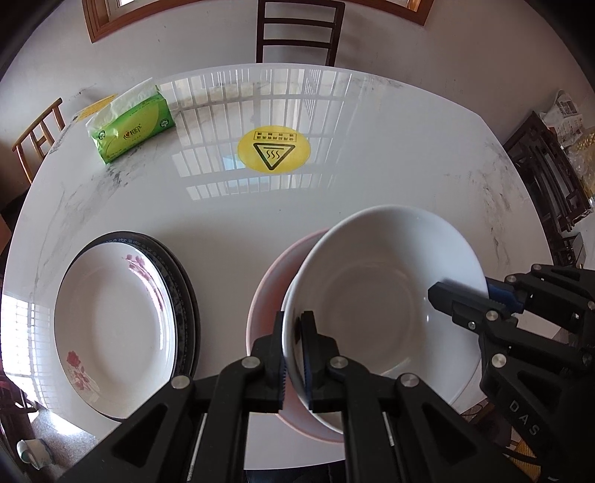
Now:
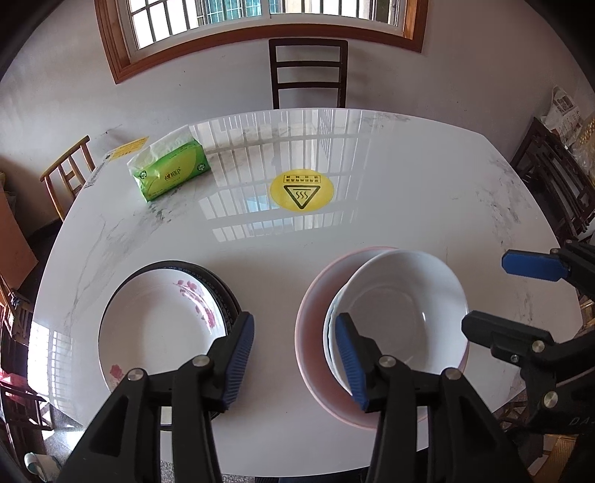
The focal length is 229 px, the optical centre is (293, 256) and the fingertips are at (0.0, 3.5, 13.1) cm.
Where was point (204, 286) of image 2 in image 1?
[153, 262]
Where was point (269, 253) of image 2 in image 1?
[231, 220]
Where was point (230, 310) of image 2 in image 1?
[180, 290]
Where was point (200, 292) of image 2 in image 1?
[148, 268]
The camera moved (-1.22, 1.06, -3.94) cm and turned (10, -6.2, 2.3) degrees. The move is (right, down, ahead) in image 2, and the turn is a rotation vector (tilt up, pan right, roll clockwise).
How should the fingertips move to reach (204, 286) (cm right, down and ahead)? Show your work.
In image 1: (153, 262)
Lens distortion: too large to triangulate
Estimated depth ~ 21.9 cm
Right of the camera ~ -9.1 cm
Down from the camera ~ 3.0 cm
Offset = (right, down, depth) - fingertips = (-9.1, 3.0, 21.9) - (0.0, 3.5, 13.1) = (-9.1, -0.5, 8.8) cm
Between the fingers? no
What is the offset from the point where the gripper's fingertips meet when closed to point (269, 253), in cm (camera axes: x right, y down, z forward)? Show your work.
In image 1: (231, 220)
Lens distortion: too large to triangulate
Estimated depth ~ 28.7 cm
Right of the camera = (x - centre x) * depth / focal length = (269 - 293) * 28.7 / 229 = -3.0 cm
Down from the camera = (y - centre y) * depth / focal length = (253 - 256) * 28.7 / 229 = -0.4 cm
Offset = (right, down, depth) - fingertips = (-3.0, -0.4, 28.7) - (0.0, 3.5, 13.1) = (-3.0, -3.9, 15.6) cm
Between the fingers? no
